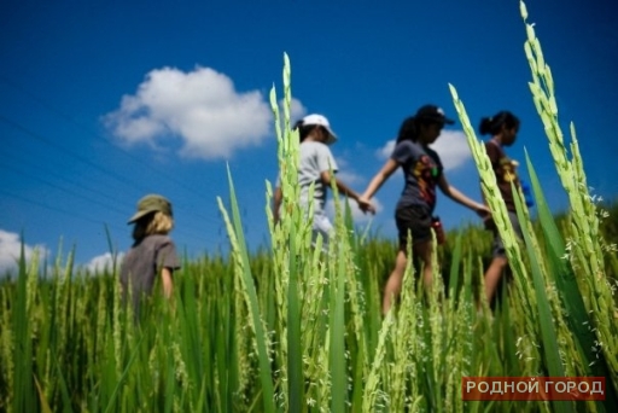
Operator: For my lab report, what is the width of the white t-shirt near 313,170?
Robot: around 1.2 feet
Operator: The green baseball cap near 151,207: how long?
Robot: around 0.9 feet
Operator: Does the child wearing green cap near 150,250 measure wider than 0.6 feet across? (yes/no)
Robot: yes
